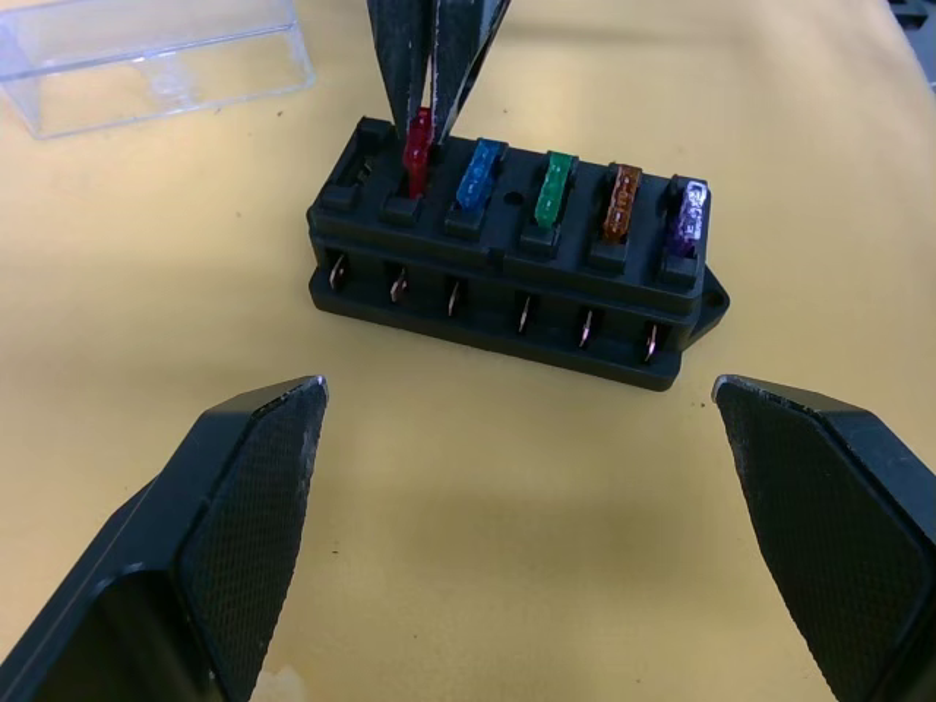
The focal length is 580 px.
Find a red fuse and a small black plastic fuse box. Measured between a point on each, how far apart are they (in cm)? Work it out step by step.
Red fuse: at (420, 127), depth ~ 13.9 cm
Small black plastic fuse box: at (483, 278), depth ~ 14.1 cm
Offset in the image plane ~ 3.9 cm
Depth offset = 14.1 - 13.9 = 0.2 cm
Distance = sqrt(offset in the image plane**2 + depth offset**2) = sqrt(3.9**2 + 0.2**2) = 3.9 cm
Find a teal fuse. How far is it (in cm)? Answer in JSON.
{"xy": [560, 161], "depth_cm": 14.3}
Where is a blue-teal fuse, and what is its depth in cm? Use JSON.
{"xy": [476, 186], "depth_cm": 14.0}
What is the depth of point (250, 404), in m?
0.08
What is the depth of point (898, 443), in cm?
6.7
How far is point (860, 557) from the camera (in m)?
0.07
